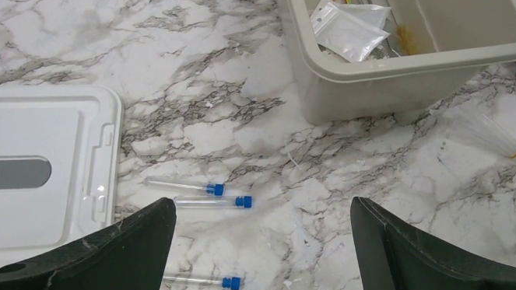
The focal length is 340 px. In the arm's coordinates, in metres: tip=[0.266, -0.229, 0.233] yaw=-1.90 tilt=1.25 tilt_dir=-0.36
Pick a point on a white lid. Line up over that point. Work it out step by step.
White lid: at (22, 127)
Going straight down, the gripper lands at: (254, 258)
Offset right in the picture ≈ -0.254 m
Offset up in the picture ≈ 0.134 m
Picture right, in the arm's axes = (cos(yaw), sin(yaw)) = (cos(-1.90), sin(-1.90)) = (-0.323, -0.946)
Picture up, in the arm's axes = (-sin(yaw), cos(yaw)) = (0.946, -0.323)
Move = offset right × picture right + offset up × picture up = -0.254 × (-0.323, -0.946) + 0.134 × (0.946, -0.323) = (0.209, 0.197) m
Goal = tip + move = (0.266, -0.229) + (0.209, 0.197) = (0.475, -0.032) m
Length of the move = √(0.209² + 0.197²) = 0.287 m
Lined up already (within 0.02 m)? 0.287 ≥ 0.02, so no
